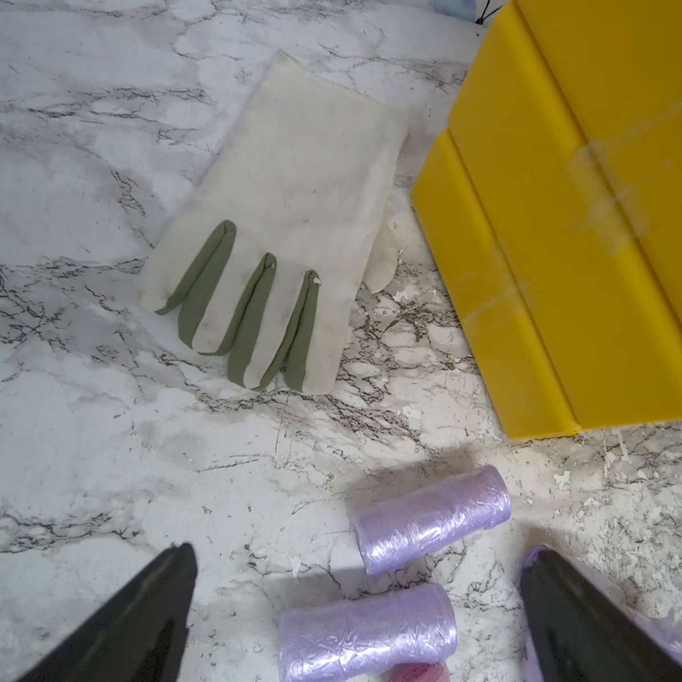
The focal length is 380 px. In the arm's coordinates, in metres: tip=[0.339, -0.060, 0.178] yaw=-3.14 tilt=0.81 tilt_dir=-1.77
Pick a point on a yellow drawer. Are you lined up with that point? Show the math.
Yellow drawer: at (511, 358)
Going straight down, the gripper lands at: (304, 514)
Error right in the image ≈ 0.126 m
Error up in the image ≈ 0.091 m
Image right, in the arm's axes = (cos(yaw), sin(yaw)) = (cos(-3.14), sin(-3.14)) = (-1.000, -0.002)
Image up, in the arm's axes = (-sin(yaw), cos(yaw)) = (0.002, -1.000)
Move = error right · image right + error up · image up = 0.126 · (-1.000, -0.002) + 0.091 · (0.002, -1.000) = (-0.126, -0.091) m
Target = tip + move = (0.339, -0.060) + (-0.126, -0.091) = (0.213, -0.151) m
Distance to move = √((-0.126)² + (-0.091)²) = 0.155 m
Lined up (within 0.02 m)? 0.155 ≥ 0.02, so no
